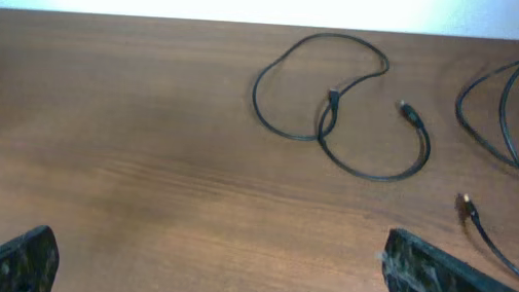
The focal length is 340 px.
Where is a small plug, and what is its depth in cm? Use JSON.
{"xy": [407, 111], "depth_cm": 51.3}
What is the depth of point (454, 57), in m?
0.60
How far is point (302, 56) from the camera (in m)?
0.64
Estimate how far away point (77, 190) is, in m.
0.48
